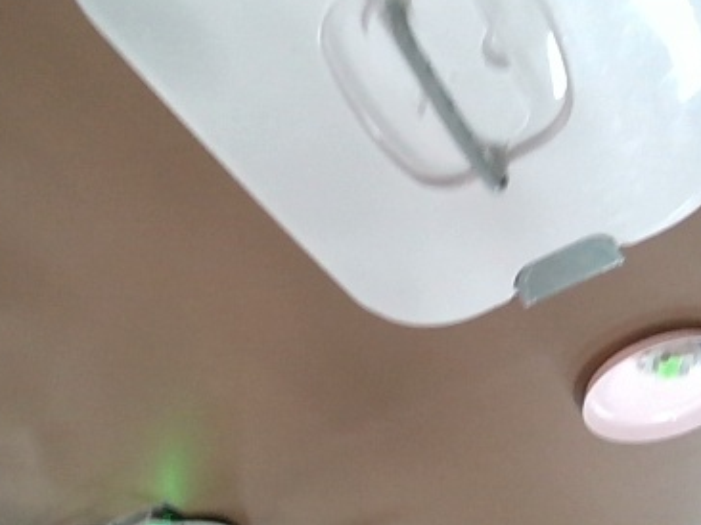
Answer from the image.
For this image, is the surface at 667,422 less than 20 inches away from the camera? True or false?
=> False
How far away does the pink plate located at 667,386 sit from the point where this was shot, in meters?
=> Around 0.782 meters
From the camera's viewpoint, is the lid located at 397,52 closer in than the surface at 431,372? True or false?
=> True
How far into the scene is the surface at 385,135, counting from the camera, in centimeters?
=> Around 36.4 centimeters
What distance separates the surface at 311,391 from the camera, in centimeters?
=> Around 75.6 centimeters
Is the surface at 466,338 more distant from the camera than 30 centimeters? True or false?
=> True
